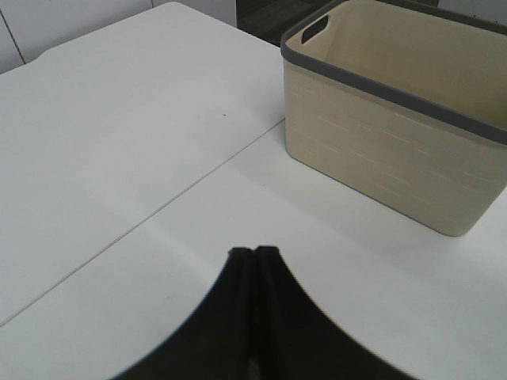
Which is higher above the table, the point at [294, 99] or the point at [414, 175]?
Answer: point at [294, 99]
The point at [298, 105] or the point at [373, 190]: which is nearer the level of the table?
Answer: point at [373, 190]
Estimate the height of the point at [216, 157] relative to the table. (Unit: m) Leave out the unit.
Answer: 0.000
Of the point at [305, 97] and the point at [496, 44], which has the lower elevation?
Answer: point at [305, 97]
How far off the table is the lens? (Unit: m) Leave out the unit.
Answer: 0.479
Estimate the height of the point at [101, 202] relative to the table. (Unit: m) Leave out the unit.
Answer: 0.000
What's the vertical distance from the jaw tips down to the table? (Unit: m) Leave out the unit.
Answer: 0.369
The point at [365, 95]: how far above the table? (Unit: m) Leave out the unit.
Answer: 0.181
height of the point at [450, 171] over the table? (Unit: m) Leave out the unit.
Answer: 0.122
